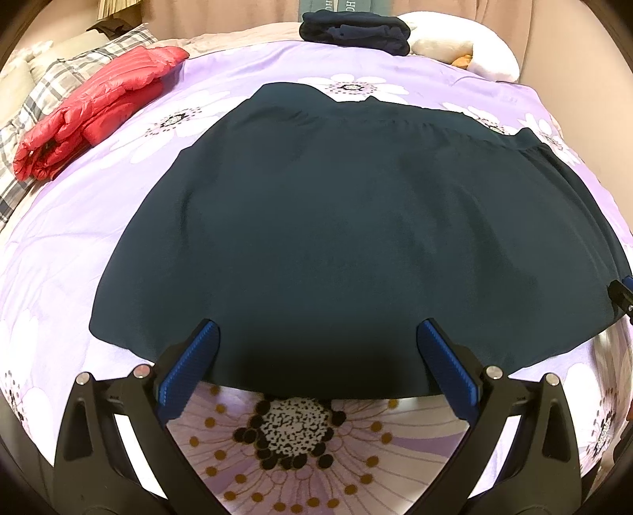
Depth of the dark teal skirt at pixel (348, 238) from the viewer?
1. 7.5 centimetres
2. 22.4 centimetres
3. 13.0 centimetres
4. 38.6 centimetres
3
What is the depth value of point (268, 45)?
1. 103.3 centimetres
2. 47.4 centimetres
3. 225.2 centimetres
2
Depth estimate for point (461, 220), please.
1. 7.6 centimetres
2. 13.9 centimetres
2
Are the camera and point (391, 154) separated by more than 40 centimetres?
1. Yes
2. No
2
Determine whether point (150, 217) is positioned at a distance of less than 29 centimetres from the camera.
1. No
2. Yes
2
